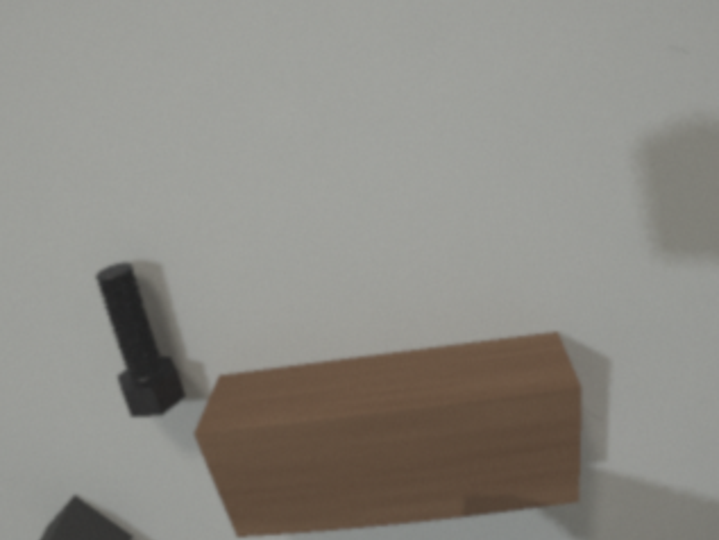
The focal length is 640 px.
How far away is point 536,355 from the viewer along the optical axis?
148 mm

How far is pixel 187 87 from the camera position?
0.14 m

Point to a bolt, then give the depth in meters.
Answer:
(134, 339), 0.151 meters

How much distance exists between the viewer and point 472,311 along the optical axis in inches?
6.15

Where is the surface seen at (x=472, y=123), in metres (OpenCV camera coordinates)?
(0.025, -0.033, 0.139)

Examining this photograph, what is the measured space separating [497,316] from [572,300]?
0.063 ft

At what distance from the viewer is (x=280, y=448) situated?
144mm

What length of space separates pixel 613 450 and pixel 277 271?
4.21 inches

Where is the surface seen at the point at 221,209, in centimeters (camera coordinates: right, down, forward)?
(-3.2, -1.5, 15.0)

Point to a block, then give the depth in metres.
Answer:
(395,436), 0.141 metres

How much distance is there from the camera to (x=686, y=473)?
0.566 feet

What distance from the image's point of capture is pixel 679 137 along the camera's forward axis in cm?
13.5

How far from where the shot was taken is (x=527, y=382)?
139 millimetres

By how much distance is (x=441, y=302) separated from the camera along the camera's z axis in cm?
15.6
